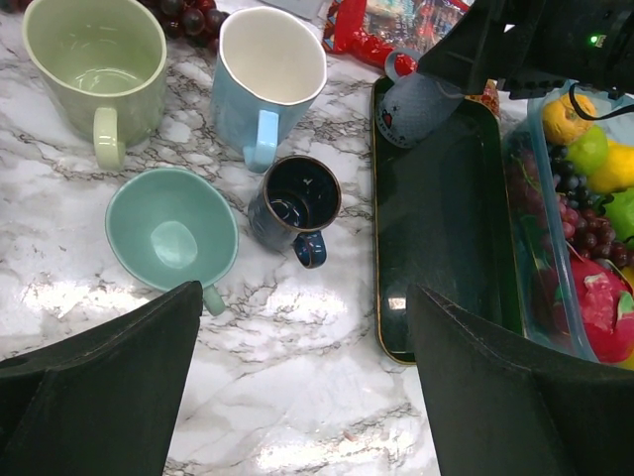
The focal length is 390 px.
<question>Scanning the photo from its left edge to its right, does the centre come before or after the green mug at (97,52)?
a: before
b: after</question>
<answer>b</answer>
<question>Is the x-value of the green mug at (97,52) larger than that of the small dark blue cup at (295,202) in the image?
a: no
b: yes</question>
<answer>a</answer>
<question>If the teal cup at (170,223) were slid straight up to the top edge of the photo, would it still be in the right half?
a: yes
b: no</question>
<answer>b</answer>
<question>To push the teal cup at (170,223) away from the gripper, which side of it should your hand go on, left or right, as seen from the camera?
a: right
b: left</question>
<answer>a</answer>
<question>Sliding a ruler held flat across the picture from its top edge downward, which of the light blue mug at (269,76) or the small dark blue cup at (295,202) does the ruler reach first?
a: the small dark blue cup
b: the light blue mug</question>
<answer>b</answer>
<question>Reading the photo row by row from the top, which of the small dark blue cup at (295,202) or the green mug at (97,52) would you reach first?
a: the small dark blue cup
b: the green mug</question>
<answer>b</answer>
